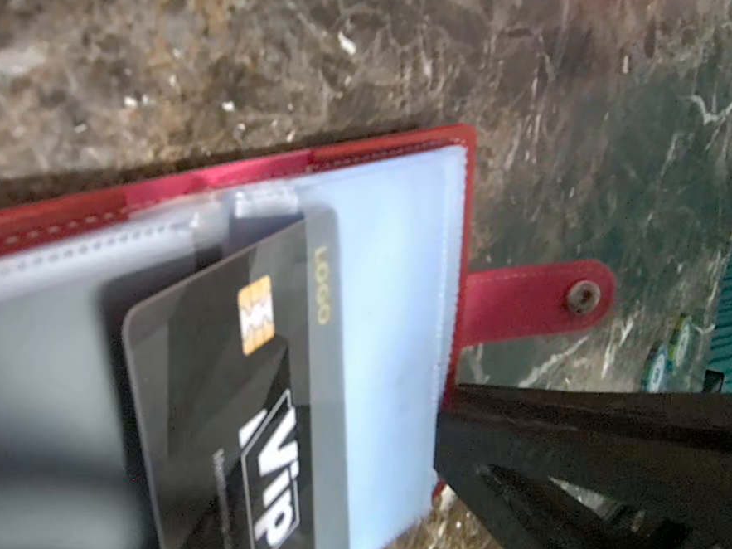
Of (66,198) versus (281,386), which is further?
(281,386)

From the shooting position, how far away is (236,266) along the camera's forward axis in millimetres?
85

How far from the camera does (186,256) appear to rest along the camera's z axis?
0.259 feet

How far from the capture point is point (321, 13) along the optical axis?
0.370 feet

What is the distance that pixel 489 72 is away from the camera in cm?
17.2

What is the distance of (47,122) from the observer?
2.79 inches

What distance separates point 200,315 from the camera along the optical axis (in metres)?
0.079

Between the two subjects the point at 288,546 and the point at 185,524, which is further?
the point at 288,546

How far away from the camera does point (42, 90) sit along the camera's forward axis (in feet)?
0.229

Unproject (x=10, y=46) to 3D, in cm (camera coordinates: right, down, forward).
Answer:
(-4.7, -2.9, 6.5)

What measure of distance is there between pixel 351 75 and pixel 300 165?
2.5cm

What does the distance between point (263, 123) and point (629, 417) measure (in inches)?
4.58

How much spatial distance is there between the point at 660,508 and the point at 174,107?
0.426 ft

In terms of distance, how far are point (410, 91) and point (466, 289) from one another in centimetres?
5.3

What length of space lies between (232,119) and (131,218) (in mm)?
32

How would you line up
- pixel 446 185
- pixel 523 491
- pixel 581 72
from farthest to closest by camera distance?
pixel 581 72
pixel 523 491
pixel 446 185

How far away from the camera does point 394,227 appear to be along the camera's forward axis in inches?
4.97

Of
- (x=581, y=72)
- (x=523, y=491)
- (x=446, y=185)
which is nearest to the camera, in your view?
(x=446, y=185)

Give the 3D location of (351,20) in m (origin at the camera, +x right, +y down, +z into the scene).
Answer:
(-0.004, -0.050, 0.120)

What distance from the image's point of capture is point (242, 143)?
102mm

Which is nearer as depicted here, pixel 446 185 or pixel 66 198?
pixel 66 198

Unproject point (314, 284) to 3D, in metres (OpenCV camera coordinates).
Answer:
(-0.011, 0.002, 0.105)

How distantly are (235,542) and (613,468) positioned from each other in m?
0.091
